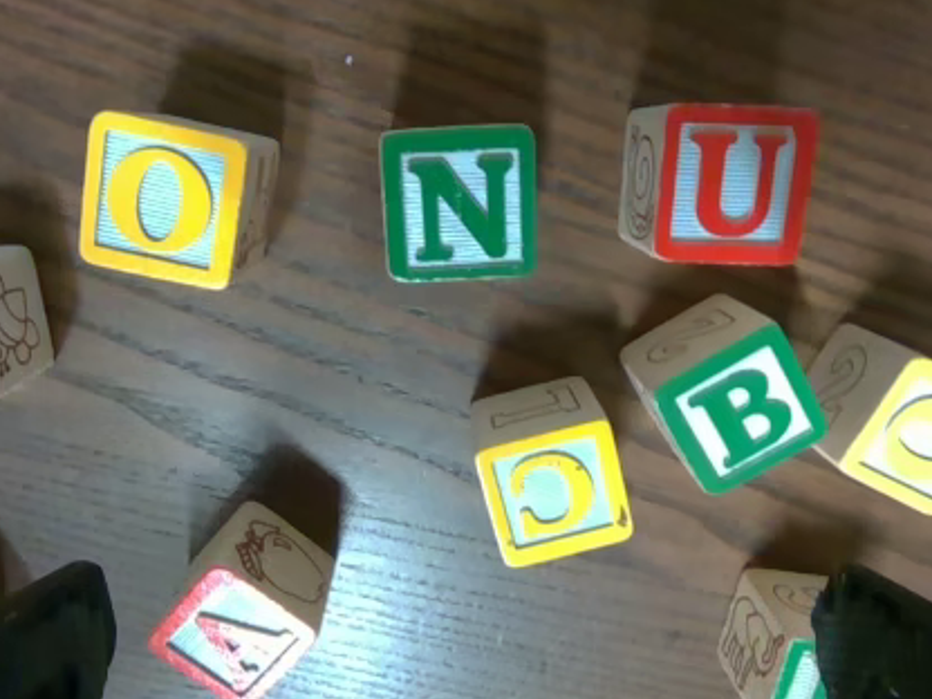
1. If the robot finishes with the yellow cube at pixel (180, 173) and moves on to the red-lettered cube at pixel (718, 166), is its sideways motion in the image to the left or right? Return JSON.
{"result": "right"}
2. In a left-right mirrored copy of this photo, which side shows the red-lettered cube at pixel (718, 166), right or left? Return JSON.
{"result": "left"}
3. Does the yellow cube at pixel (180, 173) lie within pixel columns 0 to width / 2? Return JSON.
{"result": "yes"}
